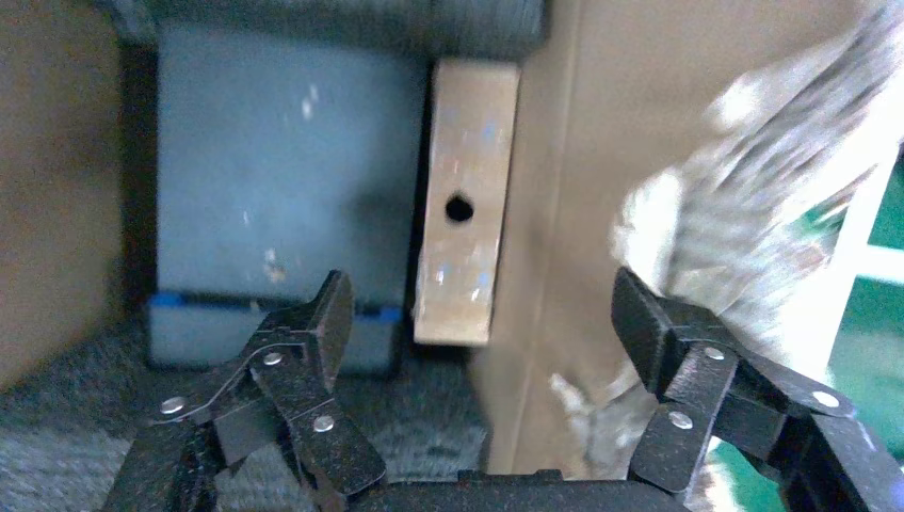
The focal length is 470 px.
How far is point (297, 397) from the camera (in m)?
0.09
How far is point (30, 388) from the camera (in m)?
0.24
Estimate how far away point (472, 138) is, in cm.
28.9
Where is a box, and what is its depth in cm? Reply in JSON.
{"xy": [475, 85], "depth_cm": 28.4}
